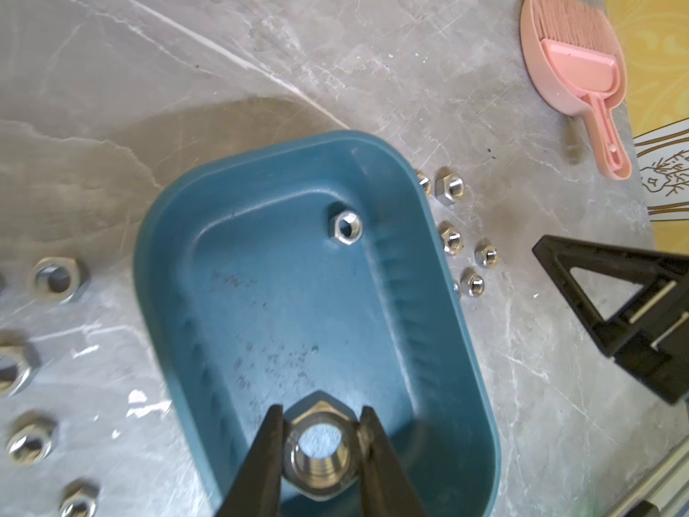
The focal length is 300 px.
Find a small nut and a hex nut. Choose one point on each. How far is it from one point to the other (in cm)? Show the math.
Small nut: at (343, 229), depth ≈ 22.9 cm
Hex nut: at (303, 472), depth ≈ 8.5 cm
Offset across the image ≈ 8.0 cm
Depth offset = 22.9 - 8.5 = 14.4 cm
Total distance = √(offset across the image² + depth offset²) = √(8.0² + 14.4²) = 16.5 cm
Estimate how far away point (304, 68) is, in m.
0.236
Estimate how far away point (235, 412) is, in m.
0.200
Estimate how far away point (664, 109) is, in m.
0.412
